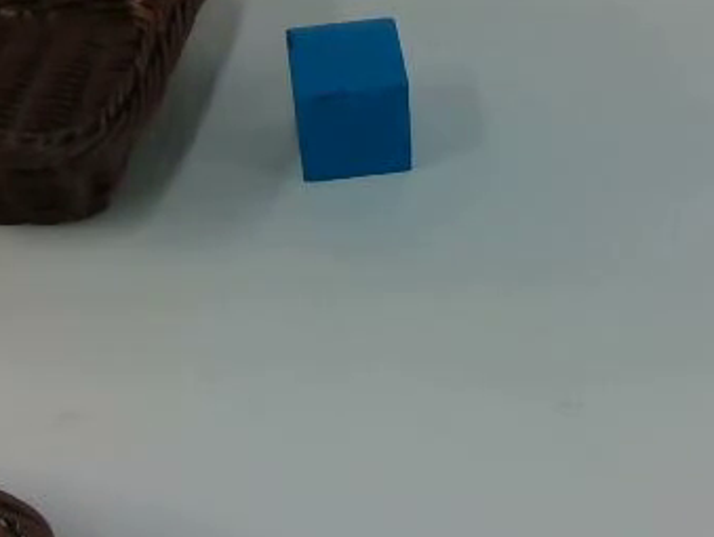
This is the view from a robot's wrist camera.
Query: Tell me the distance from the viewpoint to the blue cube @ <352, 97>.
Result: About 555 millimeters.
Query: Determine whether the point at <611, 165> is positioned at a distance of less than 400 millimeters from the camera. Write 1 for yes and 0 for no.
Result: 0
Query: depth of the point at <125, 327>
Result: About 529 millimeters.
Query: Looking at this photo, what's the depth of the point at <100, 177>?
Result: About 547 millimeters.
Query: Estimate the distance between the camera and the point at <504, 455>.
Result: About 473 millimeters.
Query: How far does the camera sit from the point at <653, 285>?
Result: About 529 millimeters.
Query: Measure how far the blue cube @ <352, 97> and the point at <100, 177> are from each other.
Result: About 112 millimeters.
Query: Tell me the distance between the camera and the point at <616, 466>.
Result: About 467 millimeters.
